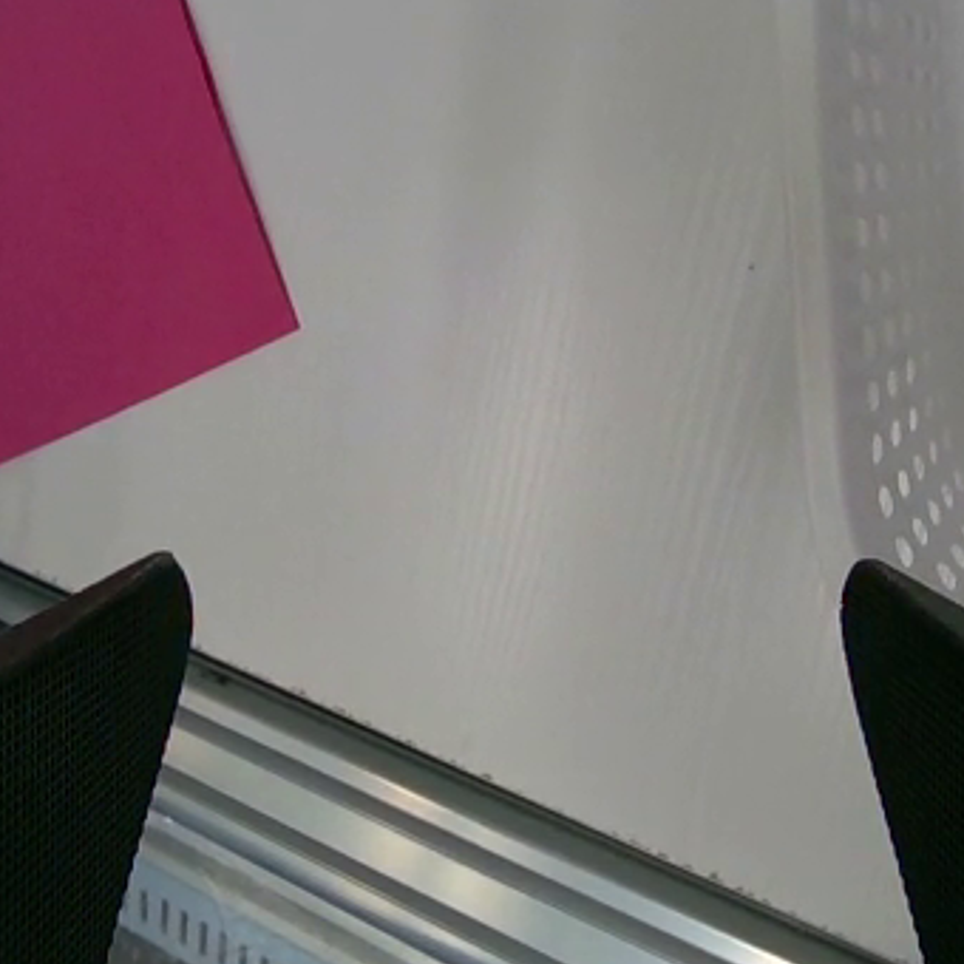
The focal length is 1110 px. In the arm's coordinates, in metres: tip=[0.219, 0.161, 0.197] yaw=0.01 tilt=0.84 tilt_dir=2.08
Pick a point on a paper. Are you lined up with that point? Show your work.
Paper: at (29, 111)
Spot straight below the gripper: (831, 419)
Offset right in the image ~ -0.313 m
Offset up in the image ~ 0.100 m
Image right, in the arm's axes = (cos(yaw), sin(yaw)) = (cos(0.01), sin(0.01)) = (1.000, 0.010)
Image up, in the arm's axes = (-sin(yaw), cos(yaw)) = (-0.010, 1.000)
Move = offset right * image right + offset up * image up = -0.313 * (1.000, 0.010) + 0.100 * (-0.010, 1.000) = (-0.314, 0.097) m
Target = tip + move = (0.219, 0.161) + (-0.314, 0.097) = (-0.095, 0.258) m
Length of the move = sqrt((-0.314)**2 + 0.097**2) = 0.329 m
Lined up (within 0.02 m)? 0.329 >= 0.02, so no
